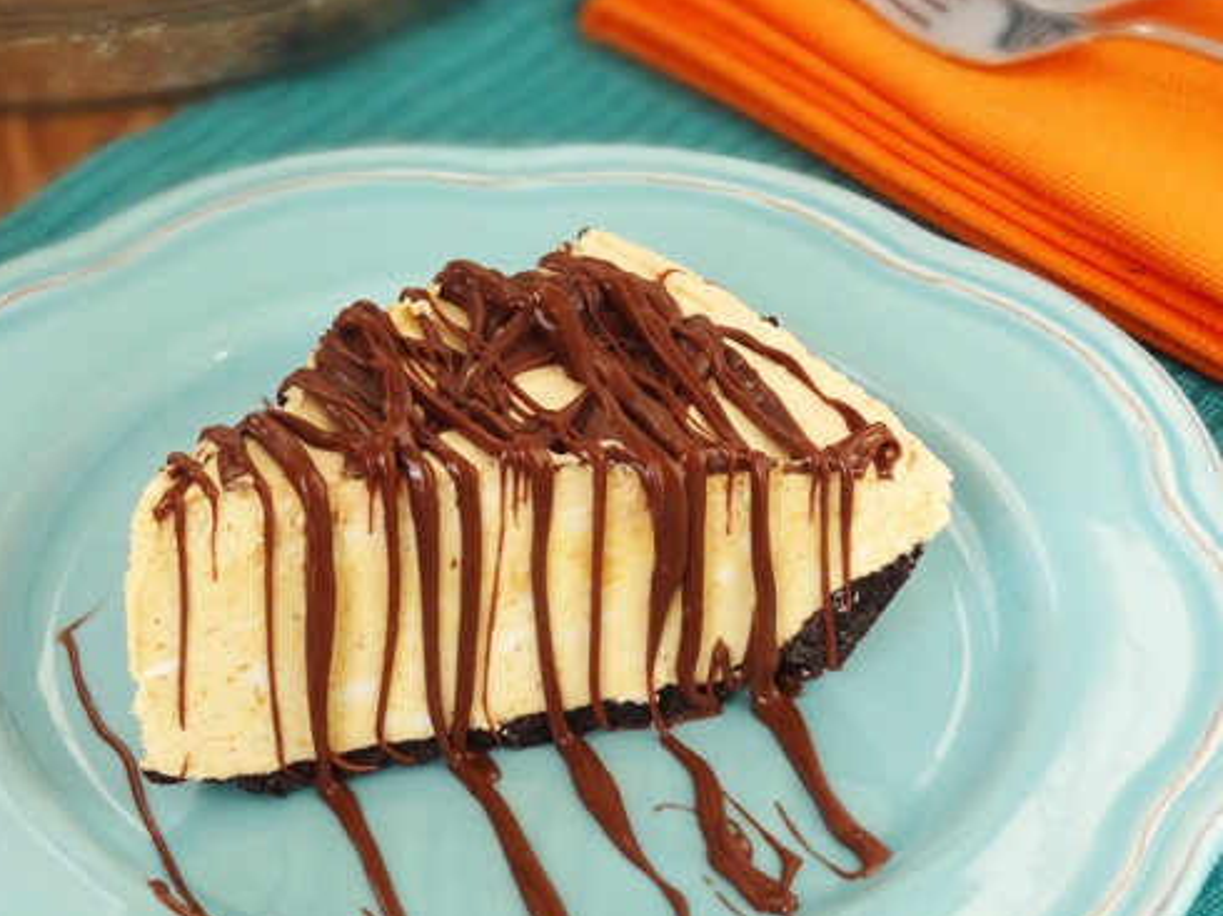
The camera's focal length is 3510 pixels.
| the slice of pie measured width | 0.072 metres |
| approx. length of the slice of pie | 0.113 metres |
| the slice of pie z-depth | 0.493 metres |
